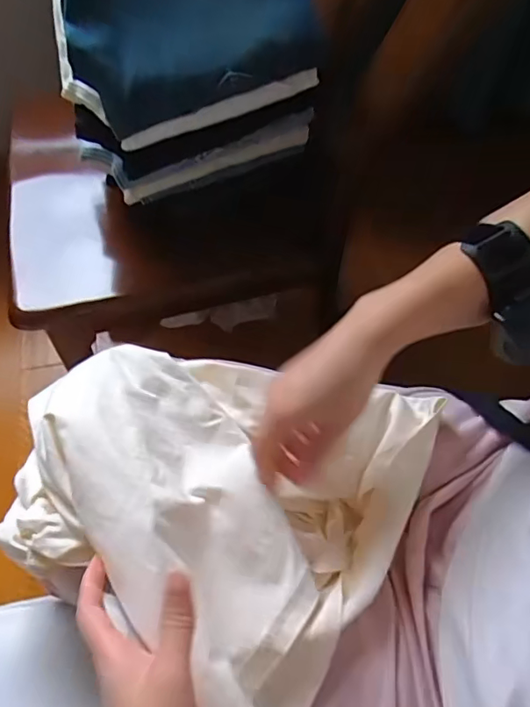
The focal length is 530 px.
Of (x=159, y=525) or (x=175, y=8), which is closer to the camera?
(x=159, y=525)

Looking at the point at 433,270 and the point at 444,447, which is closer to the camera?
the point at 433,270

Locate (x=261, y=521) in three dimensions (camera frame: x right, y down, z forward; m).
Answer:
(-0.006, 0.121, 0.391)

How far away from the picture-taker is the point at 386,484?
42.9 centimetres

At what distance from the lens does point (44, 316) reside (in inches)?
25.37

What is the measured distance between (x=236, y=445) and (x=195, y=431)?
3.5 centimetres

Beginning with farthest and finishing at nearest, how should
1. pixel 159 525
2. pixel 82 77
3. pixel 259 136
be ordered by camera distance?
pixel 259 136 > pixel 82 77 > pixel 159 525

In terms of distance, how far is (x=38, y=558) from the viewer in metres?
0.374

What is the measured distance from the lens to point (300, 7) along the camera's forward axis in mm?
509

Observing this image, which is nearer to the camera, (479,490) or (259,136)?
(479,490)

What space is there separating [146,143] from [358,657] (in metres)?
0.506

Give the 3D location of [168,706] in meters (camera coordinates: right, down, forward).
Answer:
(-0.051, 0.178, 0.272)

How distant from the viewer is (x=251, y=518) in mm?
391

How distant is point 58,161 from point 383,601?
723 millimetres

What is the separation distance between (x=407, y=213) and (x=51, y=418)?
759 mm

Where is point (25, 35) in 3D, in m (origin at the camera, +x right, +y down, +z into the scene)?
(-0.735, -0.967, 1.483)

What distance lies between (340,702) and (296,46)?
57.2 centimetres

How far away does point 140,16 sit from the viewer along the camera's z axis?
1.684 feet

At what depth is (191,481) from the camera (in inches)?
15.87

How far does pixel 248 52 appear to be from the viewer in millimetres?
526

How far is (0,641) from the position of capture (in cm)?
43.9

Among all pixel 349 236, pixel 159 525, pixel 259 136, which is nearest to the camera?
pixel 159 525

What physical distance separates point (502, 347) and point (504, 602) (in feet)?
0.515
